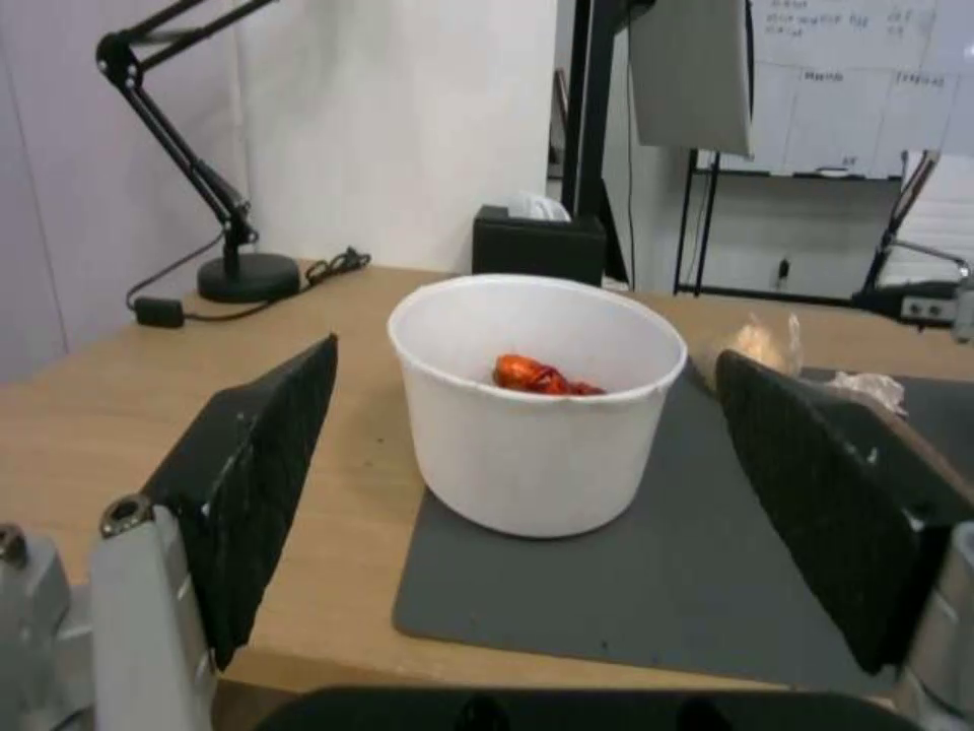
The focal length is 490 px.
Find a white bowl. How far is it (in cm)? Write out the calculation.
Position in the image: (533, 465)
Edge pixels: (400, 360), (651, 444)
Span in the image = √((651 - 400)² + (444 - 360)²) = 265 px
Physical span ≈ 17.8 cm
Depth = focal length · physical span / span in the image = 490 · 17.8 / 265 = 32.9 cm
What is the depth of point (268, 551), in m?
0.094
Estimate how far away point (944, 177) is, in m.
2.153
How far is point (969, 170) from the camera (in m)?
2.181
